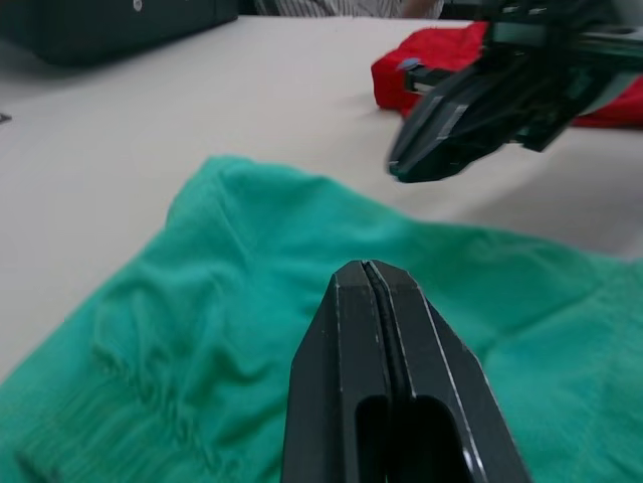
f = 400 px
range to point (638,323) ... 14 cm
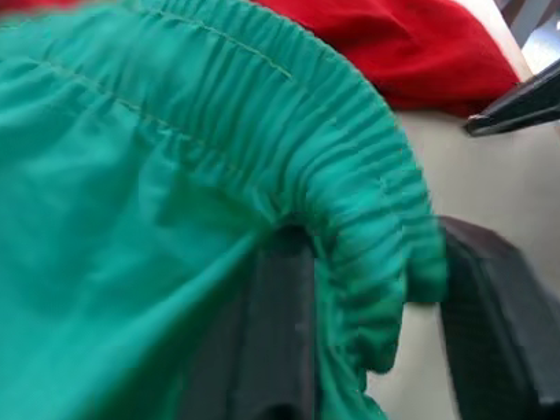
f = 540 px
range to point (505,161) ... 21 cm
